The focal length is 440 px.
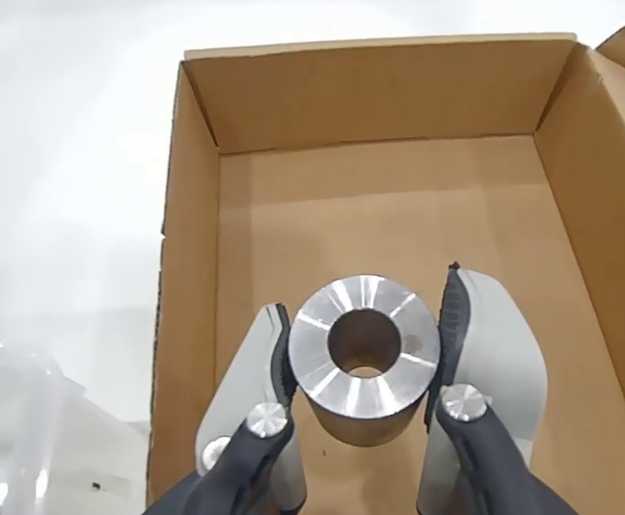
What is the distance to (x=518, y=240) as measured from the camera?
0.235 meters

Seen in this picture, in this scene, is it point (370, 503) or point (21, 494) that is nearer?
point (21, 494)

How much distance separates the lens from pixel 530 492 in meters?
0.064

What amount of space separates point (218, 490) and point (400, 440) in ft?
0.448

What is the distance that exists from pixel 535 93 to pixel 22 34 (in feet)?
1.224

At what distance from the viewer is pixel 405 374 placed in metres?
0.103

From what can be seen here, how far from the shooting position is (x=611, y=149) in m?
0.199

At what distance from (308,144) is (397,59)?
2.88 inches

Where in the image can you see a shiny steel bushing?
[362, 358]

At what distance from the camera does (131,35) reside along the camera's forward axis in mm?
358

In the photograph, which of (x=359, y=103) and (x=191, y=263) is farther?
(x=359, y=103)

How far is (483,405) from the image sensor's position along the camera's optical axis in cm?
8.1

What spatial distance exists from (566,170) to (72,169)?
0.296 metres

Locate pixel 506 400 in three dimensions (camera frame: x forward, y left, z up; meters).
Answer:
(0.090, -0.042, -0.032)

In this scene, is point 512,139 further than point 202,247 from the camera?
Yes

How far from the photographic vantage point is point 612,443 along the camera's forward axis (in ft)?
0.578

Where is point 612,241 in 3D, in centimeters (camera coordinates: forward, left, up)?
(19.7, -14.6, 0.9)

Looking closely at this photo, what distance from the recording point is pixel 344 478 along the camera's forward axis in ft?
0.608
